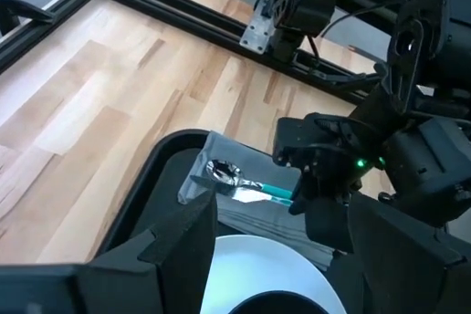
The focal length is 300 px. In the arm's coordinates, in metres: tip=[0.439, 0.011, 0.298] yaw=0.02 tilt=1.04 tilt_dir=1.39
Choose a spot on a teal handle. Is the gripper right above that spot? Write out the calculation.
Teal handle: pixel (270, 190)
Where the gripper would land: below the picture
Offset right in the picture ~ 0.096 m
Offset up in the picture ~ 0.169 m
Picture right, in the arm's axes = (cos(yaw), sin(yaw)) = (cos(0.02), sin(0.02)) = (1.000, 0.020)
Picture up, in the arm's axes = (-sin(yaw), cos(yaw)) = (-0.020, 1.000)
Move = offset right * picture right + offset up * picture up = 0.096 * (1.000, 0.020) + 0.169 * (-0.020, 1.000) = (0.093, 0.171) m
New position = tip + move = (0.439, 0.011) + (0.093, 0.171) = (0.532, 0.182) m
Distance to move = sqrt(0.093**2 + 0.171**2) = 0.195 m
Lined up (within 0.02 m)? 0.195 >= 0.02, so no
